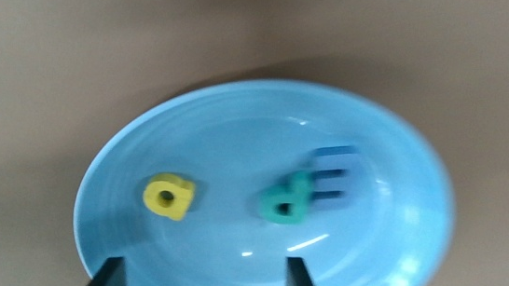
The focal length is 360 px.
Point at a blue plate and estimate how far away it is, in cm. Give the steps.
Location: (226, 131)
Edges: (84, 266), (440, 161)
Size in the image = √((440 - 84)² + (266 - 161)²) = 371 px
True size ≈ 18.9 cm
Depth = focal length · true size / size in the image = 360 · 18.9 / 371 = 18.3 cm
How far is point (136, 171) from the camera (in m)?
0.186
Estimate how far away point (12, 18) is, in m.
0.159
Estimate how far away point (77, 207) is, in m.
0.179
